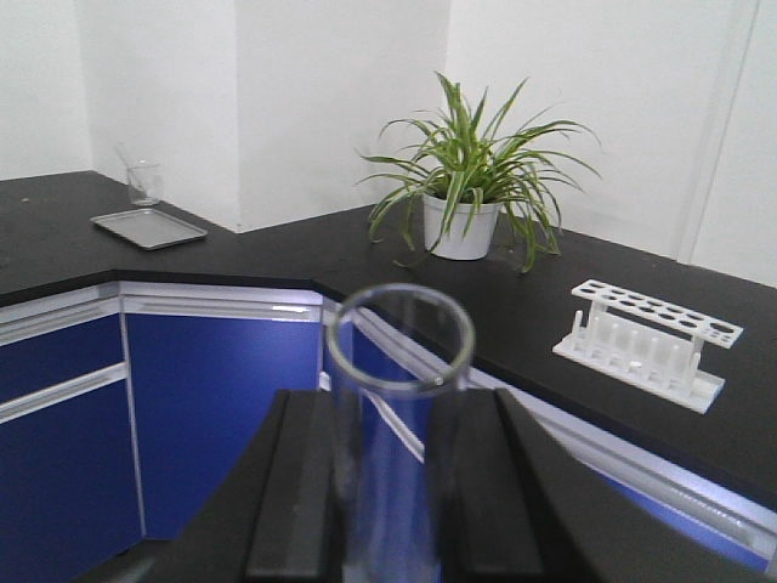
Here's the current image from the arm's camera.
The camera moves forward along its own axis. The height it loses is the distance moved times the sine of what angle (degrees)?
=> 24
